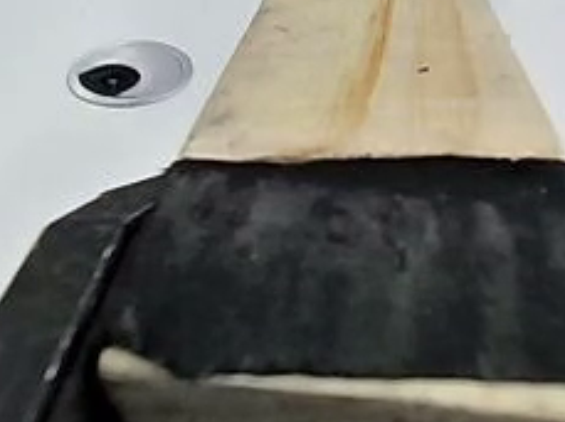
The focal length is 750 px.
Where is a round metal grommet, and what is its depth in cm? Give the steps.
Position in the image: (141, 70)
Edge pixels: (70, 72), (191, 72)
Size in pixels = 191 - 70 = 121 px
True size ≈ 5.7 cm
Distance = focal length · true size / size in pixels = 750 · 5.7 / 121 = 35.3 cm
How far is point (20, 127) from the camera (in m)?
0.330
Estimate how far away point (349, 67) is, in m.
0.087
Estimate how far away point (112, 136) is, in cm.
32.7
